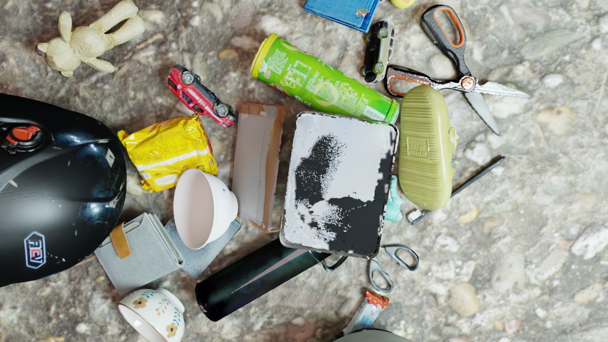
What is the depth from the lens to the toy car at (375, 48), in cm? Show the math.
Edges: (381, 20), (374, 83)
Real size across the view ≈ 9.3 cm
Size in the image = sqrt((381 - 374)^2 + (83 - 20)^2) = 63 px
Focal length ≈ 440 px
Depth = focal length * real size / size in the image = 440 * 9.3 / 63 = 65.0 cm
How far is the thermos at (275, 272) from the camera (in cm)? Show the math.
Edges: (208, 318), (346, 256)
Real size across the view ≈ 23.8 cm
Size in the image = sqrt((346 - 208)^2 + (318 - 256)^2) = 151 px
Depth = focal length * real size / size in the image = 440 * 23.8 / 151 = 69.4 cm
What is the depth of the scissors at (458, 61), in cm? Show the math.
Edges: (420, 23), (529, 96)
Real size across the view ≈ 20.1 cm
Size in the image = sqrt((529 - 420)^2 + (96 - 23)^2) = 131 px
Depth = focal length * real size / size in the image = 440 * 20.1 / 131 = 67.5 cm
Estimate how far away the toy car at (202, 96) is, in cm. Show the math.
Edges: (171, 70), (231, 126)
Real size across the view ≈ 12.3 cm
Size in the image = sqrt((231 - 171)^2 + (126 - 70)^2) = 82 px
Depth = focal length * real size / size in the image = 440 * 12.3 / 82 = 66.0 cm
